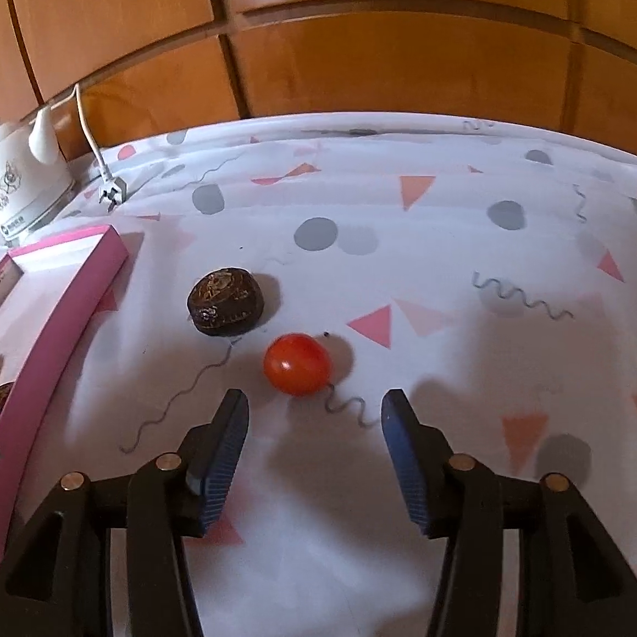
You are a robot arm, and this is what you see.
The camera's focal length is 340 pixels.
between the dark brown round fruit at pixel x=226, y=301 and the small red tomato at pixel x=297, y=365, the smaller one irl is the small red tomato.
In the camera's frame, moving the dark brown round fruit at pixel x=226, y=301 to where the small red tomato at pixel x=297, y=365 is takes 1.5 inches to the right, 1.1 inches down and 1.2 inches back.
